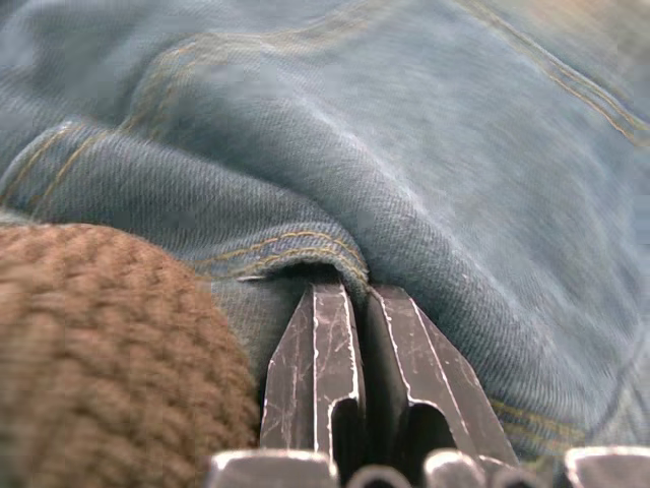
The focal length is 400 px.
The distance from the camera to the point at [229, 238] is 4.0 inches.
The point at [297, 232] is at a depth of 3.8 inches.
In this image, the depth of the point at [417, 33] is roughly 6.4 inches.
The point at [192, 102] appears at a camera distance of 4.6 inches.
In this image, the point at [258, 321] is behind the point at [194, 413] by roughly 1.2 inches.
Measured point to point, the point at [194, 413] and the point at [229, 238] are 2.1 inches apart.
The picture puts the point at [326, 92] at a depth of 5.3 inches.
